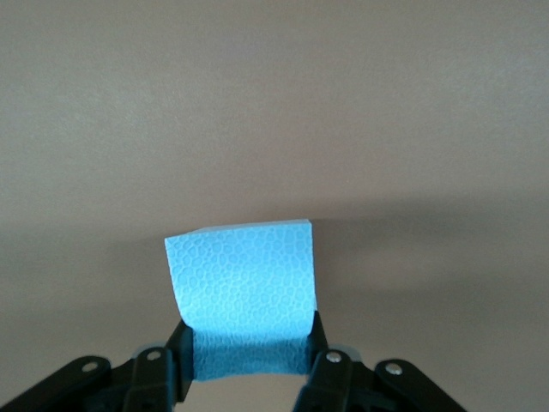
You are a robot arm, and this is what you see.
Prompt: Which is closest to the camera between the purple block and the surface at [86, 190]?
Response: I can't spot any purple block.

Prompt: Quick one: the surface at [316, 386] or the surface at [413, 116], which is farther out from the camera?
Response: The surface at [413, 116] is more distant.

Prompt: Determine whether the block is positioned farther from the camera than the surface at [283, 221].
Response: Nope.

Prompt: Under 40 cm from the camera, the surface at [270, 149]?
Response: Yep.

